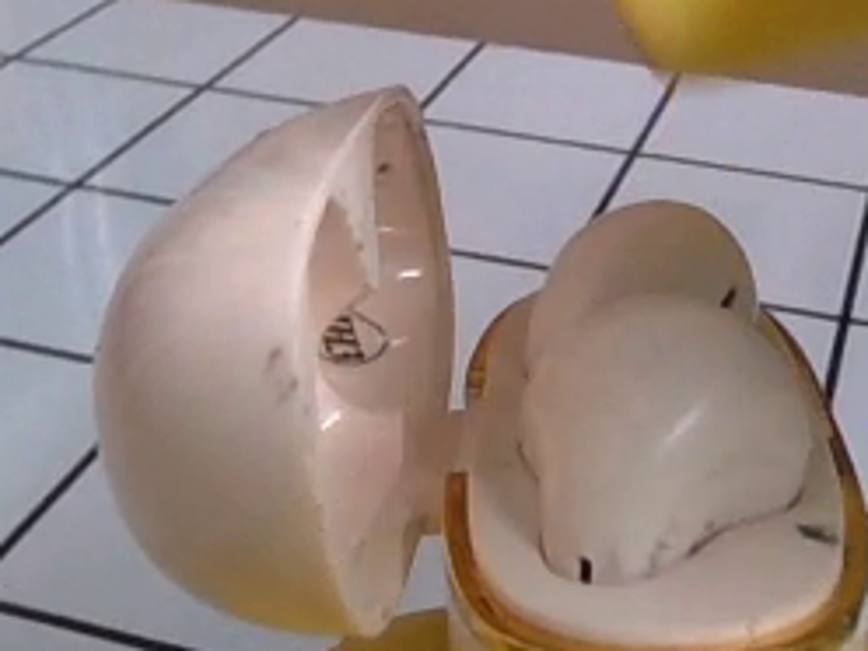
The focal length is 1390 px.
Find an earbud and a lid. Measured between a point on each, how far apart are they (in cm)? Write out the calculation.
Earbud: at (670, 432), depth: about 6.7 cm
Lid: at (281, 320), depth: about 6.2 cm
Difference in the image plane: about 1.8 cm
Depth difference = 6.7 - 6.2 = 0.5 cm
Straight-line distance = sqrt(difference in the image plane^2 + depth difference^2) = sqrt(1.8^2 + 0.5^2) = 1.9 cm
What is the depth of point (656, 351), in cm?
6.9
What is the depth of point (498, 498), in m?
0.07
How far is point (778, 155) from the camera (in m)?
0.58
